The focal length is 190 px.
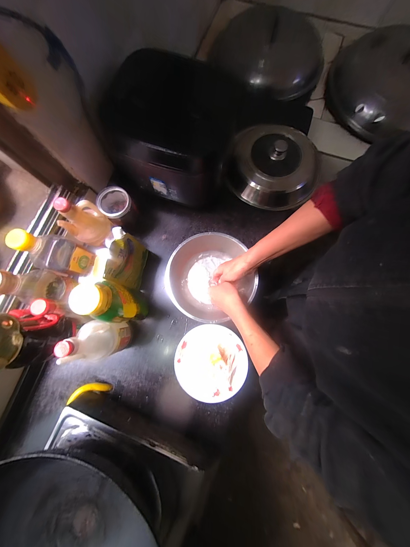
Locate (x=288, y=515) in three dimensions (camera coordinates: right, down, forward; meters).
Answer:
(0.470, 1.355, 1.051)

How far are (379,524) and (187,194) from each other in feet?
2.150

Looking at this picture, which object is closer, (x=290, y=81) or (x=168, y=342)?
(x=168, y=342)

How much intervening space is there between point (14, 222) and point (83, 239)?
0.219 m

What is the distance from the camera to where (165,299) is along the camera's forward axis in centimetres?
54.8

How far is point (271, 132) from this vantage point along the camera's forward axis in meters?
0.597

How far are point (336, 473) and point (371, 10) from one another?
1.360 m

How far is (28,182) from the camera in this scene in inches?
19.94

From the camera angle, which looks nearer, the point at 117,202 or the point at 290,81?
the point at 117,202

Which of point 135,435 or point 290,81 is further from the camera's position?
point 290,81

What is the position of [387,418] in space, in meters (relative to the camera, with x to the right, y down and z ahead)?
(0.169, 0.134, 0.174)

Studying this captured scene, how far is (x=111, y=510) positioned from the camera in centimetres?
34.3

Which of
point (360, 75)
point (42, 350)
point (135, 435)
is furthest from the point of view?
point (360, 75)

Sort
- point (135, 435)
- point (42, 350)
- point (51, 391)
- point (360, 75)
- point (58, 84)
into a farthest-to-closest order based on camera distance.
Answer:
1. point (360, 75)
2. point (51, 391)
3. point (135, 435)
4. point (42, 350)
5. point (58, 84)

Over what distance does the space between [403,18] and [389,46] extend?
0.534 feet

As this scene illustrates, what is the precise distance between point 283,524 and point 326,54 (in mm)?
2289

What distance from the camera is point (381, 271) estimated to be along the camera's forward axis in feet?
0.641

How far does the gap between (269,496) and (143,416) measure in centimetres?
127.4

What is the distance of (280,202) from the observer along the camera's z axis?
1.912 feet

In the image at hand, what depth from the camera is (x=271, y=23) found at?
0.658 meters

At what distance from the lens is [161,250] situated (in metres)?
0.580

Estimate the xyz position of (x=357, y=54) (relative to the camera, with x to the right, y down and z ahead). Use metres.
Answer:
(0.541, -0.780, 0.669)

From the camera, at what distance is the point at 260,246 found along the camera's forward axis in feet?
1.328
